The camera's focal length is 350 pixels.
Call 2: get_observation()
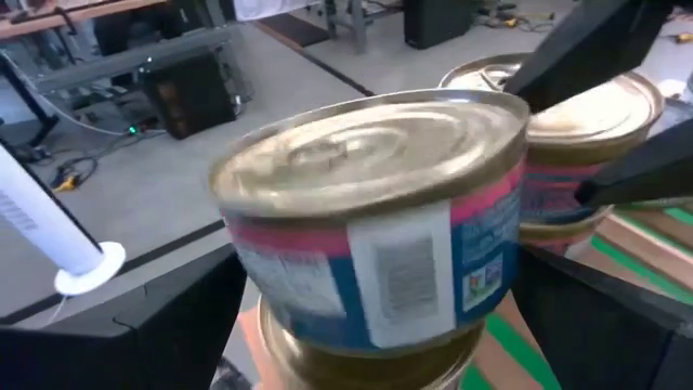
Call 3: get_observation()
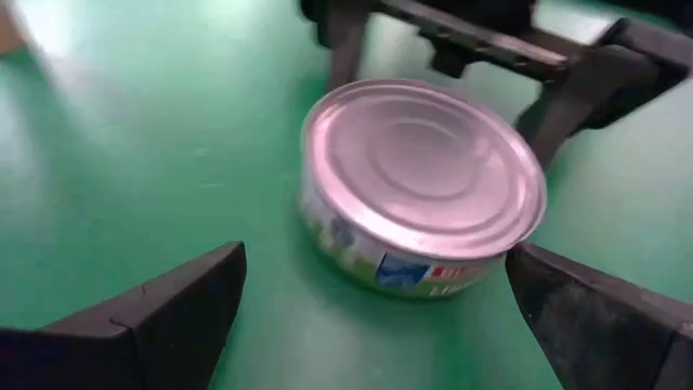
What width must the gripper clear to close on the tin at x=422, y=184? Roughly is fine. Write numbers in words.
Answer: Eight centimetres
